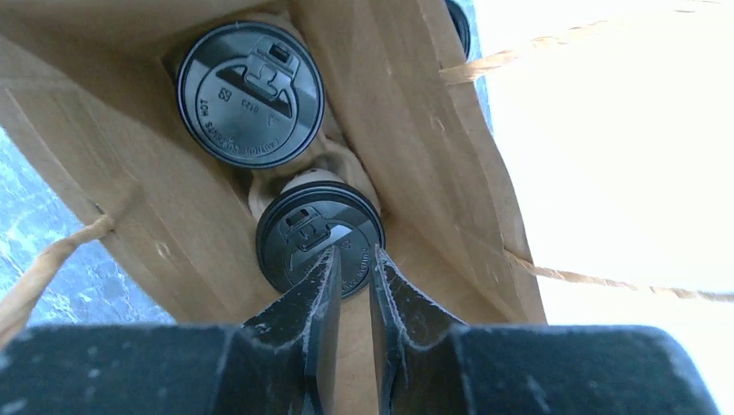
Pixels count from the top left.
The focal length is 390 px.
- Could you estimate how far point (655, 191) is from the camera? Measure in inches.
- 20.2 inches
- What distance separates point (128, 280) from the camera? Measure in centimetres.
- 31.3 centimetres
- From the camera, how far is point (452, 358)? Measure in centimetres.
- 3.5 centimetres
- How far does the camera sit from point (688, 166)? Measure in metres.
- 0.481 metres
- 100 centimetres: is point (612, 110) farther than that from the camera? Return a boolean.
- False
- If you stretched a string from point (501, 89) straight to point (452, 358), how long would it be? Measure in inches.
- 25.7 inches
